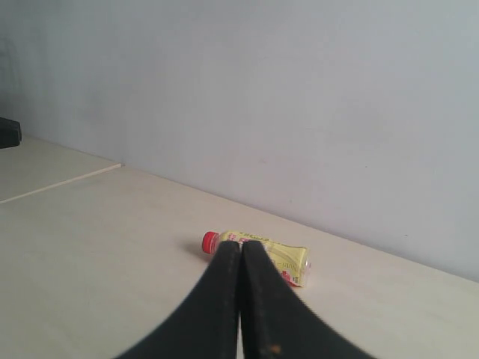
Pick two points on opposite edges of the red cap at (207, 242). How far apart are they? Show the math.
Physical size ~ 3.8 cm
Endpoints: (205, 251), (211, 232)
Apparent size = sqrt((211 - 205)**2 + (251 - 232)**2) = 20 px
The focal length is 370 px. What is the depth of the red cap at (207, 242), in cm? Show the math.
Depth = focal length * physical size / apparent size = 370 * 3.8 / 20 = 70.3 cm
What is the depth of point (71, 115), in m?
1.249
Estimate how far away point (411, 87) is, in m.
0.671
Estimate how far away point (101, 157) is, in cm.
123.6
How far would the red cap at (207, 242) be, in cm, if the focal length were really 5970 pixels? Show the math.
Depth = focal length * physical size / apparent size = 5970 * 3.8 / 20 = 1134.3 cm
